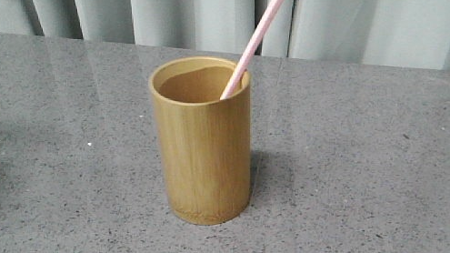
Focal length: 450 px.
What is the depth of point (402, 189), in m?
0.463
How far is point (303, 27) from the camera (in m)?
0.666
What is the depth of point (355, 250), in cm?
39.6
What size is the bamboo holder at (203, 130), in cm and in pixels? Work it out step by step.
True span: about 14.6 cm
Opposite edges: (200, 57), (200, 223)
Apparent span = 223 - 57 = 166 px
